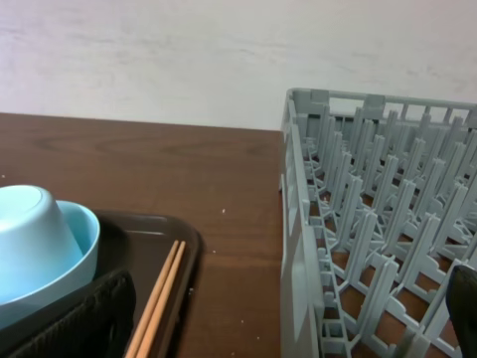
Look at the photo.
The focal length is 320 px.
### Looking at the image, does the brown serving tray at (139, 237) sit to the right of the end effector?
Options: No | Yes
No

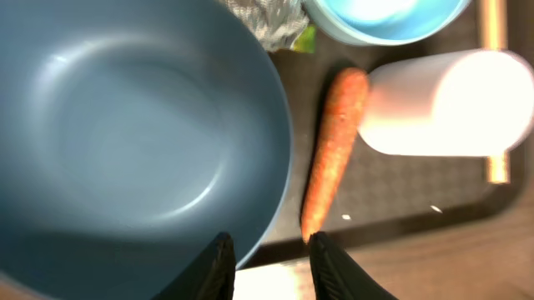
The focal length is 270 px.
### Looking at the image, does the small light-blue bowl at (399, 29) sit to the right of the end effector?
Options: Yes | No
Yes

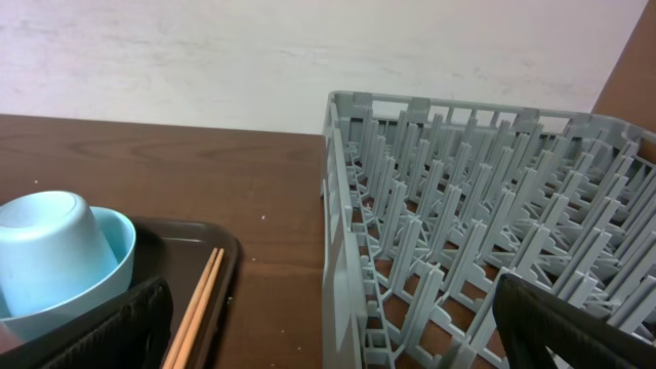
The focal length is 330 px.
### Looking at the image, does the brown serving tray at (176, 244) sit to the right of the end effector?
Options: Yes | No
No

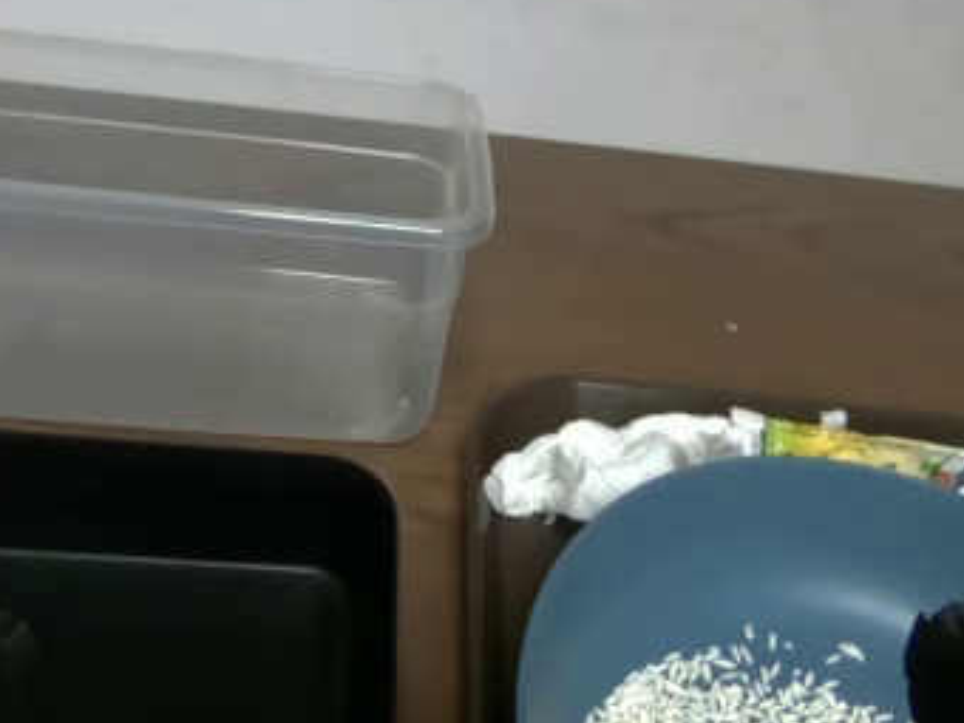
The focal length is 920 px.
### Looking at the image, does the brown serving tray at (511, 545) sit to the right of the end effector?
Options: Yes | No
Yes

